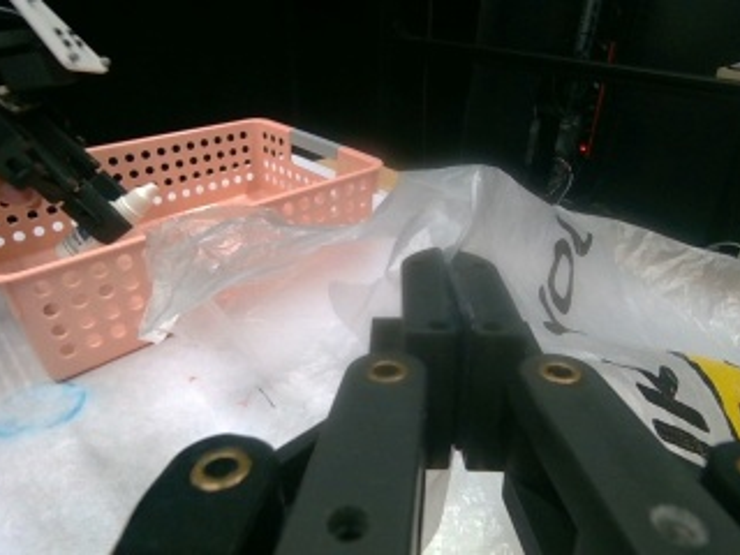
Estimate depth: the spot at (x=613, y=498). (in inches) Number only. 2
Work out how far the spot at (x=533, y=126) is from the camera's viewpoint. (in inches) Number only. 70
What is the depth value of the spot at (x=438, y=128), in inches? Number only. 59
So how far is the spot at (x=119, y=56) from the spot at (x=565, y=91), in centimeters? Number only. 148
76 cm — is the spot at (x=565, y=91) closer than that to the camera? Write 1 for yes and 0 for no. 0
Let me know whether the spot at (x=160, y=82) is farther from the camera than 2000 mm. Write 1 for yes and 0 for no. 0
